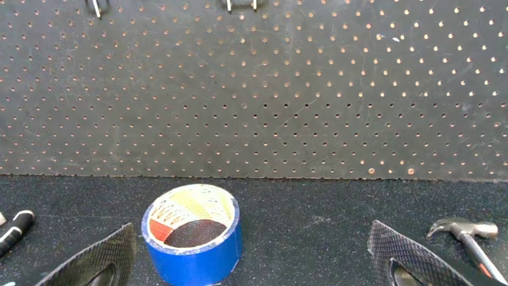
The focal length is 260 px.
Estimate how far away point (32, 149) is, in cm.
38.3
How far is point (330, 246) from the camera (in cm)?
26.8
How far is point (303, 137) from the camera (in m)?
0.341
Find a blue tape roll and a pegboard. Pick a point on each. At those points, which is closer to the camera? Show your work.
Blue tape roll: at (198, 265), depth ≈ 21.9 cm
Pegboard: at (323, 88), depth ≈ 31.6 cm
Compare the depths: 21.9 < 31.6
Closer to the camera: blue tape roll
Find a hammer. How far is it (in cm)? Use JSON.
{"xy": [464, 229], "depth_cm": 26.0}
